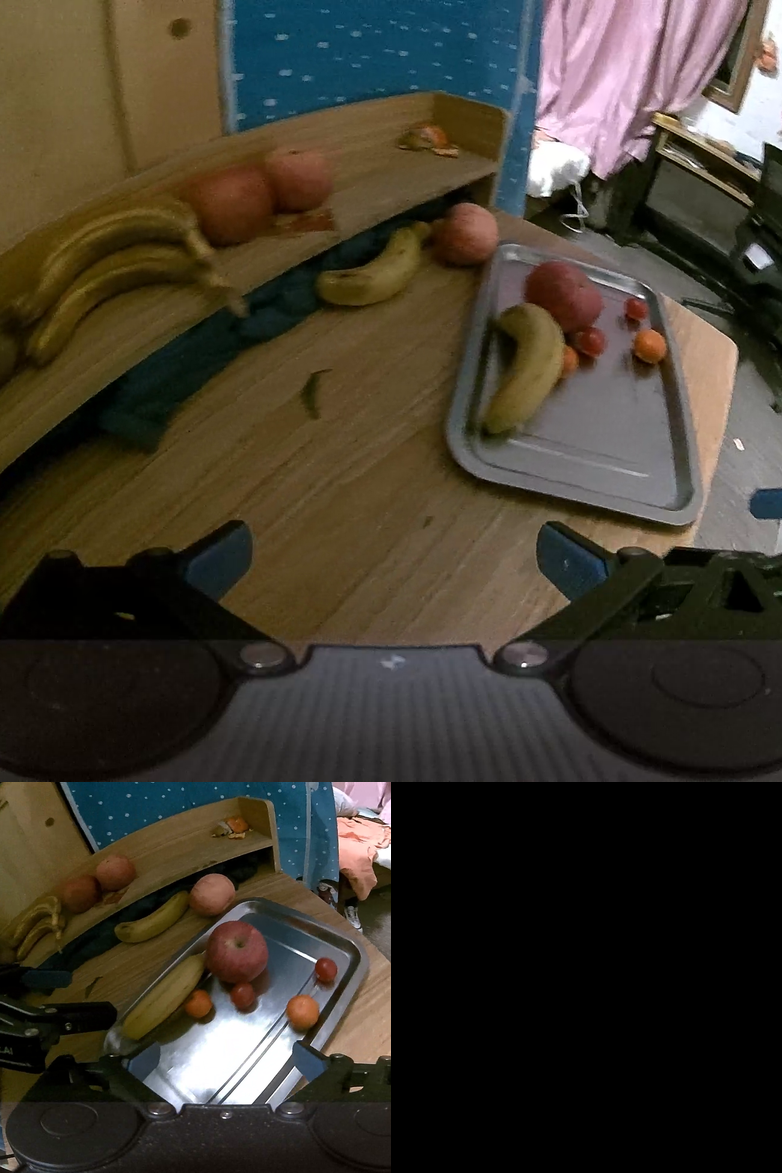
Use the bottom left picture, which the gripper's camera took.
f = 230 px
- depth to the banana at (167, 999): 21.3 cm
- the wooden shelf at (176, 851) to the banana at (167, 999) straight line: 29.7 cm
